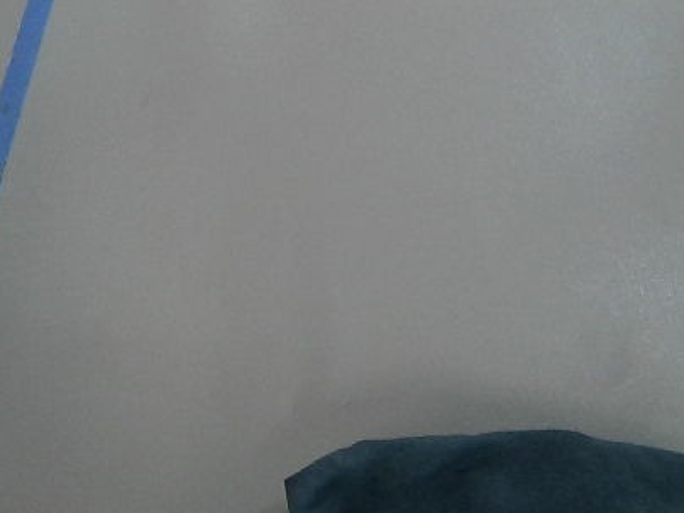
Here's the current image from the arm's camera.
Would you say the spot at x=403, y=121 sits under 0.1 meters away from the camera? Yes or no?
no
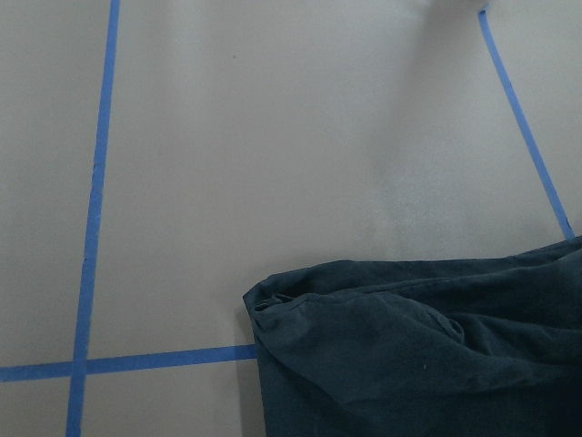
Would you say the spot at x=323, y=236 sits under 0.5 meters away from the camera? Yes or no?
yes
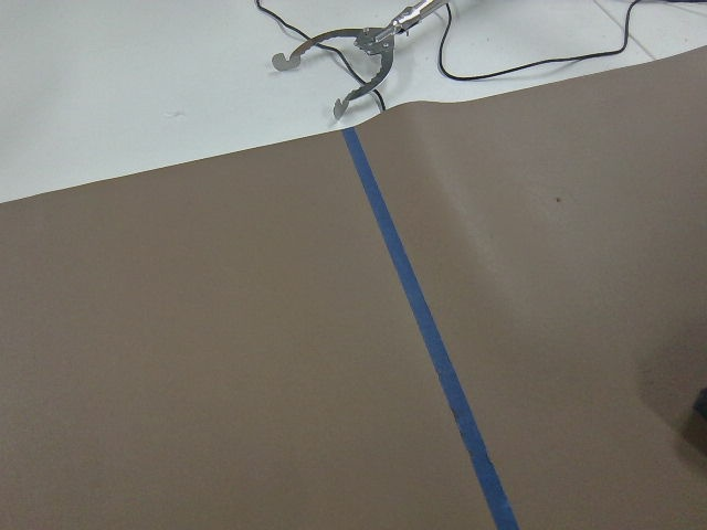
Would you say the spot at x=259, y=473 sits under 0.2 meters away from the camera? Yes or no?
no
